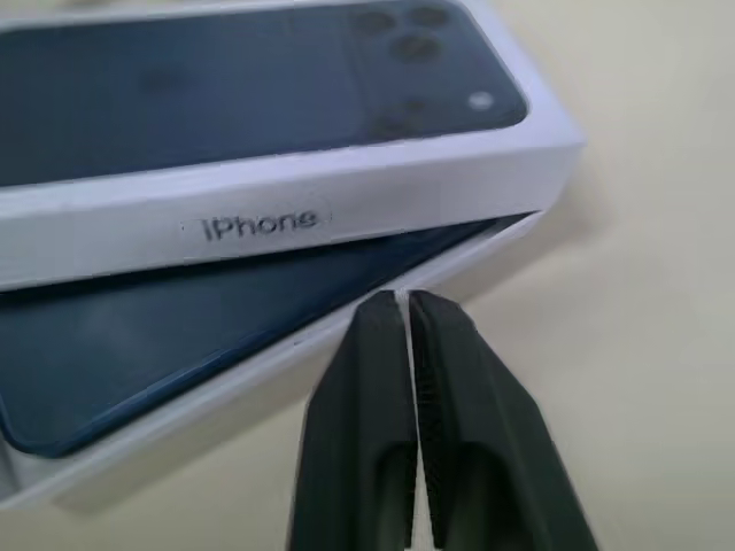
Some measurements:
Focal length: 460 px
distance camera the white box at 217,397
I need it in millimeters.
That's 113 mm.
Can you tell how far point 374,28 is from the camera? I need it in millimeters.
Depth: 133 mm.
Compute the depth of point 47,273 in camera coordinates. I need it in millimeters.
About 106 mm.
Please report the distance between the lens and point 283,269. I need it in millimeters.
Looks like 117 mm.
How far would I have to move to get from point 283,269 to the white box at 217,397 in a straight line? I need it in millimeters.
I get 36 mm.
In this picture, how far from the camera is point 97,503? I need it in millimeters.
119 mm or so.
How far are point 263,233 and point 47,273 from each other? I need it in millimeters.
Best guess: 52 mm.
